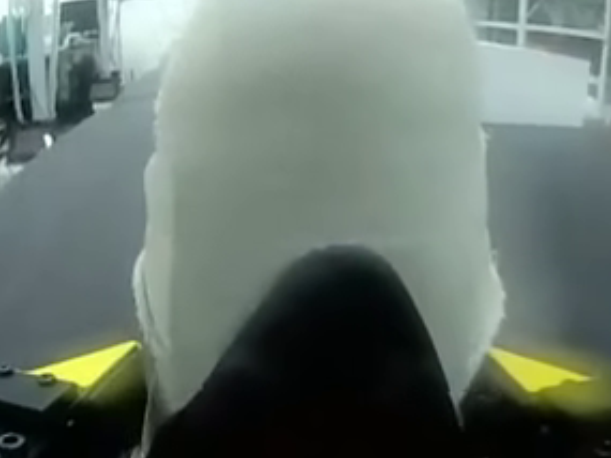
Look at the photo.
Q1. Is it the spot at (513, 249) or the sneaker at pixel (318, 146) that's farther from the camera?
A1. The spot at (513, 249).

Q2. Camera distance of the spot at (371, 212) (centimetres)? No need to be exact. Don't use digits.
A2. Eight centimetres.

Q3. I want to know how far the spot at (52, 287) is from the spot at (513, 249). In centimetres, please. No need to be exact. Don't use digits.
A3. Twenty-three centimetres.

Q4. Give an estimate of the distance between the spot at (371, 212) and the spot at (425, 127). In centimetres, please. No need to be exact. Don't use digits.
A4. Two centimetres.

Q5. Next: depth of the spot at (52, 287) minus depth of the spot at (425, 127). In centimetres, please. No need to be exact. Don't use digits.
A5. Eleven centimetres.

